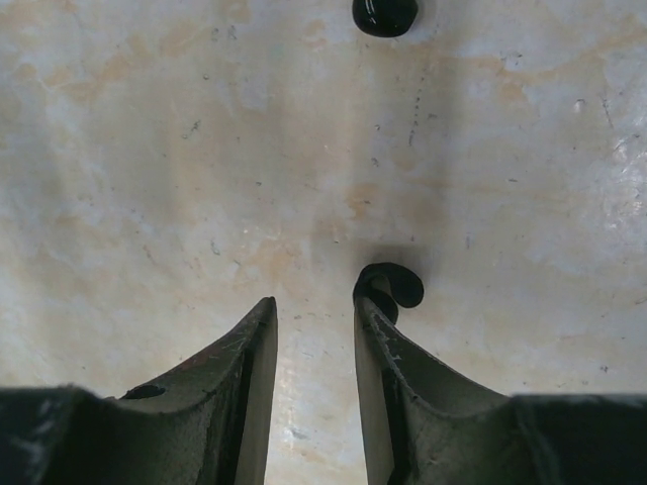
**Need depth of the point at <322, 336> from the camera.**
It's about 0.192 m away.

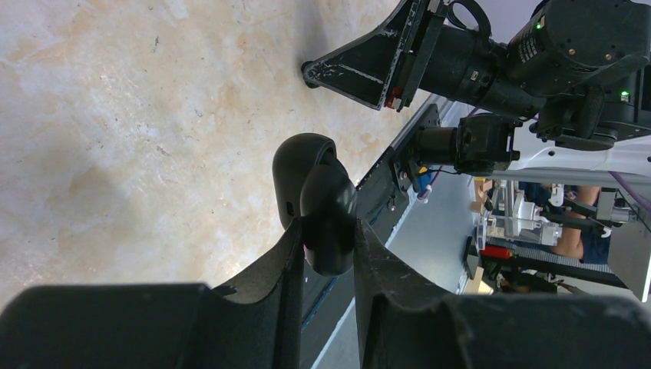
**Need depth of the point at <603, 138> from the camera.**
It's about 0.273 m away.

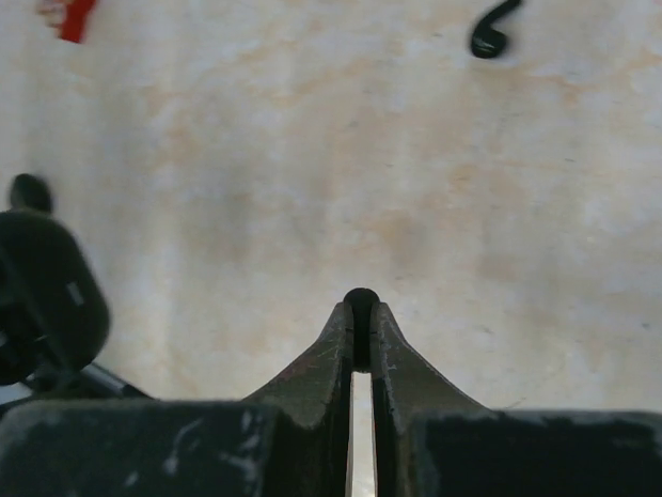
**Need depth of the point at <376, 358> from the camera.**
It's about 0.099 m away.

